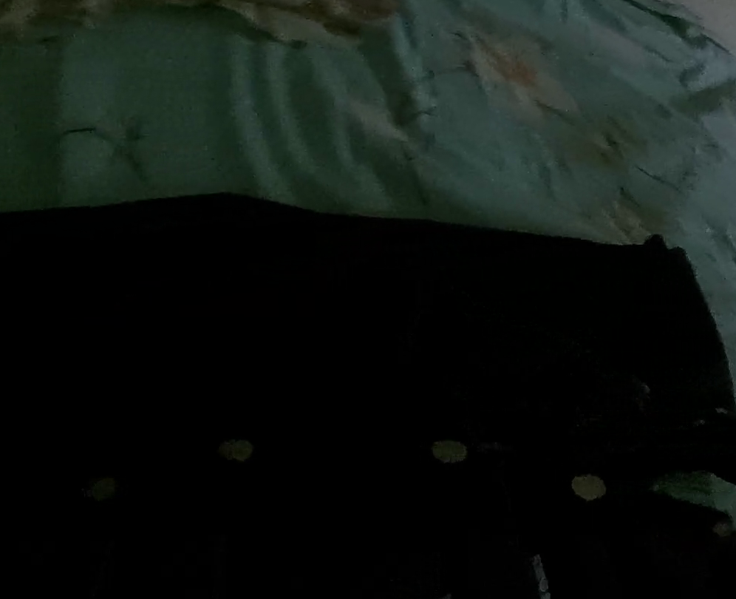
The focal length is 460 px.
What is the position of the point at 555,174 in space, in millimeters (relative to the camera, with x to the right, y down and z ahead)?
(129, -82, 285)

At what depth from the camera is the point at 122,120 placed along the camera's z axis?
191 mm

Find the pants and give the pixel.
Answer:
(240,326)

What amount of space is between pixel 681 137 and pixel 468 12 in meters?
0.240

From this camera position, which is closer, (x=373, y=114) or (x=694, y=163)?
(x=373, y=114)

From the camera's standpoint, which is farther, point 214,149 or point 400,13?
point 400,13

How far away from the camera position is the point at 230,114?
0.697 feet

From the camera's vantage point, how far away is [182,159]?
0.195 meters

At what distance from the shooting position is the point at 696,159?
1.114ft

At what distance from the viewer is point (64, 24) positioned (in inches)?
7.64

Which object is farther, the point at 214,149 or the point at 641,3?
the point at 641,3

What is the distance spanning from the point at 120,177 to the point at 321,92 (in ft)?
0.400

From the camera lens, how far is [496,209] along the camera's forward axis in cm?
24.5

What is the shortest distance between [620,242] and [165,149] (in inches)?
11.10

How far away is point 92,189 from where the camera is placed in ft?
0.569

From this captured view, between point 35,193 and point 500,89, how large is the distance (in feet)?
1.025

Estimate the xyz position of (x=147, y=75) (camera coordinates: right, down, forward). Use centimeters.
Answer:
(-12.0, -12.0, 20.5)

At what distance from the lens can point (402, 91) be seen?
263 mm
